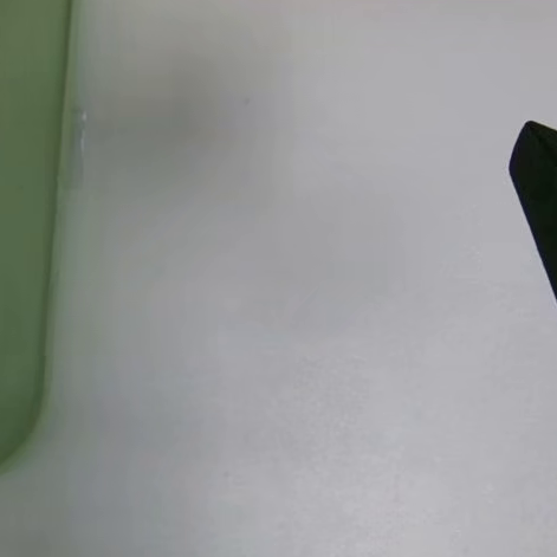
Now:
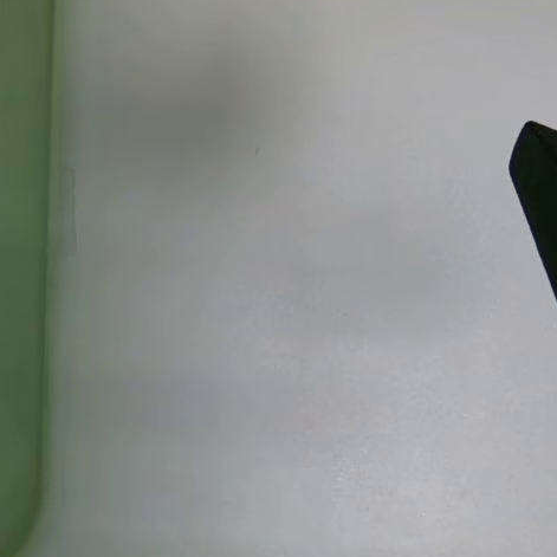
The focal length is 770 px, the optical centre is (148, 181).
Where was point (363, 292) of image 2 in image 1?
[336, 231]
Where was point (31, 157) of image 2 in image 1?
[45, 99]
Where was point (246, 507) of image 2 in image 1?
[224, 420]
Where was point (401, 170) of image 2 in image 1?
[374, 125]
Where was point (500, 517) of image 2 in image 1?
[451, 435]
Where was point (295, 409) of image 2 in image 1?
[271, 333]
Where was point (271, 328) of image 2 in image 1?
[253, 259]
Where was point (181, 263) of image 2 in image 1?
[175, 198]
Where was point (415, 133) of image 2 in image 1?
[387, 92]
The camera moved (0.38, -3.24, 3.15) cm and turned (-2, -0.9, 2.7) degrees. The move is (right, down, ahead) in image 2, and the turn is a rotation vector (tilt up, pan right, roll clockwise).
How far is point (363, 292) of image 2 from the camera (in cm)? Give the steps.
Match in image 1: (336, 231)
Lens distortion: small
With the camera's turn undone = (336, 231) rotated by (2, 0.9, -2.7) degrees = (350, 195)
Shift in y = 195 − 292 = -97 px
Pixels from centre = 195 − 181 = 14 px
Depth = (focal length × move down − pixels from centre × move ahead) / shift = (770 × (-3.24) − 14 × 3.15) / (-97) = (-2494.8 − 44.1) / (-97) = -2538.9 / (-97) = 26.2 cm
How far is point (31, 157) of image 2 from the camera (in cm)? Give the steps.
Match in image 1: (45, 99)
Lens distortion: small
With the camera's turn undone = (45, 99) rotated by (2, 0.9, -2.7) degrees = (52, 77)
Shift in y = 77 − 157 = -80 px
Pixels from centre = 77 − 181 = -104 px
Depth = (focal length × move down − pixels from centre × move ahead) / shift = (770 × (-3.24) − (-104) × 3.15) / (-80) = (-2494.8 − (-327.6)) / (-80) = -2167.2 / (-80) = 27.1 cm
